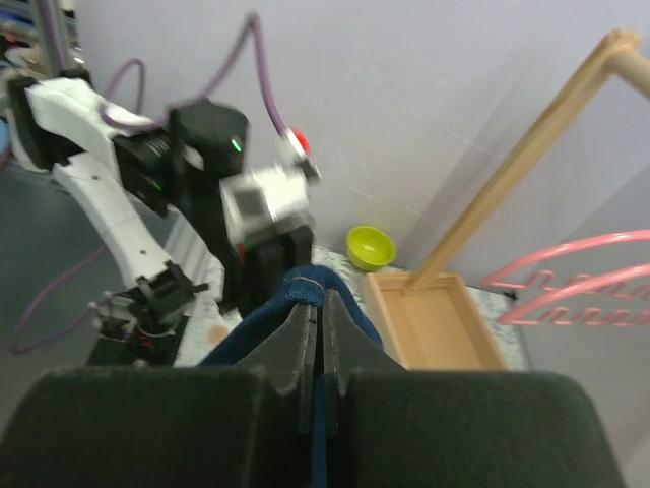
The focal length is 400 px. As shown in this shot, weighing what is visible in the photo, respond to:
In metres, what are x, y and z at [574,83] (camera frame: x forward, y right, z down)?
(0.517, 0.326, -0.215)

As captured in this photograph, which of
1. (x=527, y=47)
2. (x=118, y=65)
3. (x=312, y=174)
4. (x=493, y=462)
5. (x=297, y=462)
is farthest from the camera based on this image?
(x=118, y=65)

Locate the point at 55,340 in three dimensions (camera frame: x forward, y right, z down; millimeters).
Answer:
(617, -422, 143)

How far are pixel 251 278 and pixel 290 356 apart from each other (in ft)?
0.783

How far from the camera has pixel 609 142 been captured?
715 millimetres

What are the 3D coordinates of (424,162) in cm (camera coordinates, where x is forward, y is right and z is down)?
(77.6, 19.2, -16.8)

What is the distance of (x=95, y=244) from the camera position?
74.7 cm

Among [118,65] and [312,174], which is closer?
[312,174]

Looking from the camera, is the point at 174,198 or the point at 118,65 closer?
the point at 174,198

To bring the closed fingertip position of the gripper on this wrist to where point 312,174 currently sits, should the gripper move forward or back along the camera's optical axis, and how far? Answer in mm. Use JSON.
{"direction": "forward", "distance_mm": 137}

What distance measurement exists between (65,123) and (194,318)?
37.6 cm

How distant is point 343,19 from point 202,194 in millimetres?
414

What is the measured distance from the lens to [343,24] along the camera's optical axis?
606 millimetres

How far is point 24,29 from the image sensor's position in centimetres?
95.3

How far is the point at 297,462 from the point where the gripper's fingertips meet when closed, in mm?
89

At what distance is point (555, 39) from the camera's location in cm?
59.9

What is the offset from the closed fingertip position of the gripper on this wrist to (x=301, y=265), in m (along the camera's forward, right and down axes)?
(0.180, -0.019, -0.005)

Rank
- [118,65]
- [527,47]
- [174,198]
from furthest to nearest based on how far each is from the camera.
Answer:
1. [118,65]
2. [527,47]
3. [174,198]

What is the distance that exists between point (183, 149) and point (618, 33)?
51.7 cm

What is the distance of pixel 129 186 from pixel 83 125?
0.102 meters

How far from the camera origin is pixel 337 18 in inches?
23.64

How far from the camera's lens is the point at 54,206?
77.2 centimetres

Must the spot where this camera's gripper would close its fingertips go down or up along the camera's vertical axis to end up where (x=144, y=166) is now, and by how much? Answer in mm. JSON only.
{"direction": "up", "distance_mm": 94}

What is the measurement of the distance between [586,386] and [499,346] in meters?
0.175

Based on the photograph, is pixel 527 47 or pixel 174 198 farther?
pixel 527 47

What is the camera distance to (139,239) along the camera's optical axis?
0.570m

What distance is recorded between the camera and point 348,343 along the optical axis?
0.094 m
